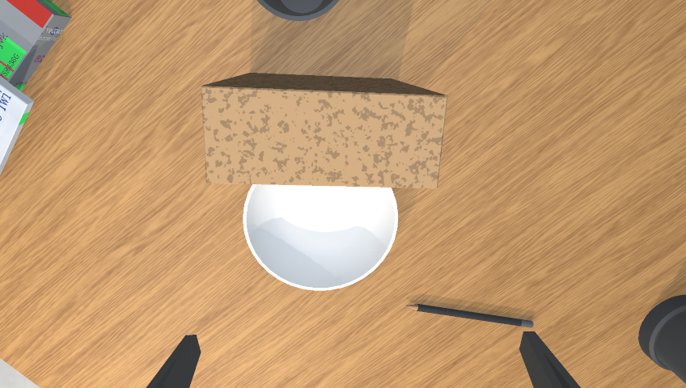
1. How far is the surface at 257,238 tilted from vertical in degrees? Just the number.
38
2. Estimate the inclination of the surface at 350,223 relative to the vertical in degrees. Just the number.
90
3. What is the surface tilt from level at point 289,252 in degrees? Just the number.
35
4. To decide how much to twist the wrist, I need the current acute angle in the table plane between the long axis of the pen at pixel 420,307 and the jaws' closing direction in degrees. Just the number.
13
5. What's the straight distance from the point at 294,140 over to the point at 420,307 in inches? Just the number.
12
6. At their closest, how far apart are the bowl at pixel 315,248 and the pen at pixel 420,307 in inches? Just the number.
3
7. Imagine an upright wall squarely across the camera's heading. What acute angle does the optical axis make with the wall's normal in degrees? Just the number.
72
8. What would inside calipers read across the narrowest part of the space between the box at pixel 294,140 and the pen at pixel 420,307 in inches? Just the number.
7
